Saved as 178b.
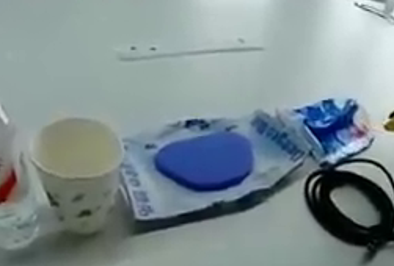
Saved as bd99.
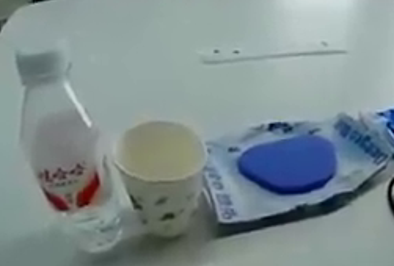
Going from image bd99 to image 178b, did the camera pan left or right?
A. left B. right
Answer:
B
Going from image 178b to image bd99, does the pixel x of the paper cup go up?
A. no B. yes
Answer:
B
